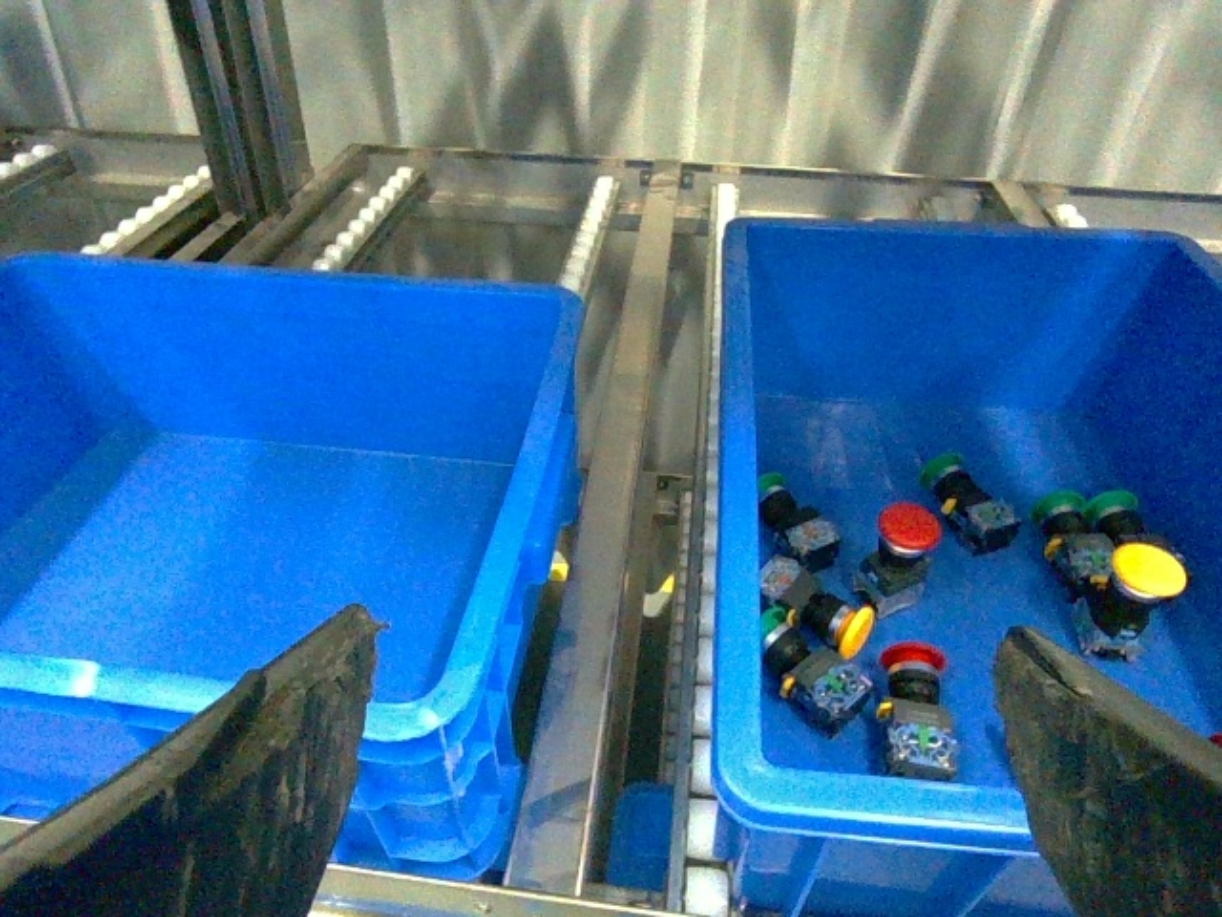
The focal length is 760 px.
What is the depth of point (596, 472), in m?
0.572
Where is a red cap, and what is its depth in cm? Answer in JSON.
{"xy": [907, 526], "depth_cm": 51.1}
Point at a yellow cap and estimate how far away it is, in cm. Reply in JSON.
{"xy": [854, 627], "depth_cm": 48.4}
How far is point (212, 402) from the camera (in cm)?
63.3
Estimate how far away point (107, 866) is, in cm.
6.0
